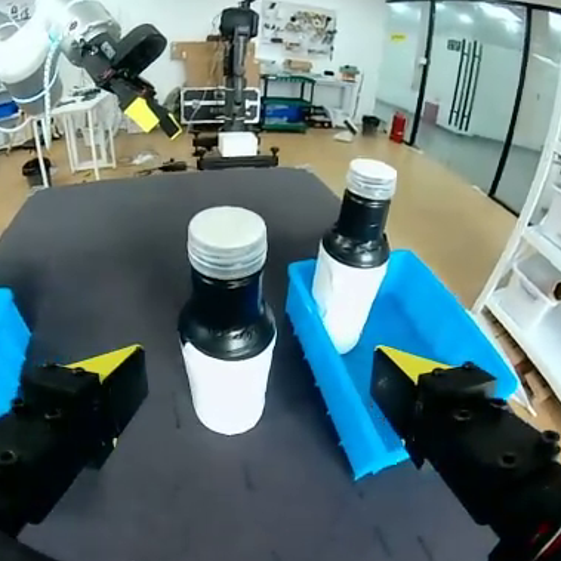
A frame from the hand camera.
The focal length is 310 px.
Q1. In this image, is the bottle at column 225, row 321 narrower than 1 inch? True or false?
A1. False

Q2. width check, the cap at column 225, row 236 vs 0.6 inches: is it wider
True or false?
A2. True

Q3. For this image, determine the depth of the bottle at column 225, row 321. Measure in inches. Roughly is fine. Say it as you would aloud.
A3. Six inches

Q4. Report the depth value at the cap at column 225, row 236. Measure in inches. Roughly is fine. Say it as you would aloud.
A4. Six inches

